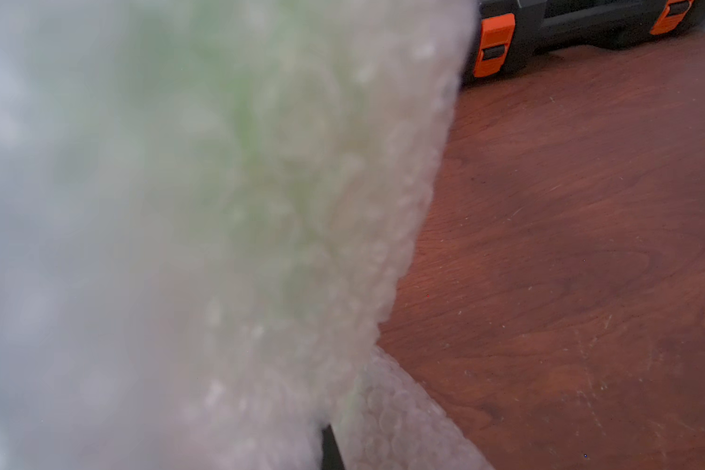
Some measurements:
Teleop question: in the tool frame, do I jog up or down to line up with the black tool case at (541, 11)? up
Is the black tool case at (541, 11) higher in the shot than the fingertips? yes
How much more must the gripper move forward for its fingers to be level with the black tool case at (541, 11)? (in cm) around 31.7 centimeters
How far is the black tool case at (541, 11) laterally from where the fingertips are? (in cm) 22.7 centimeters to the right
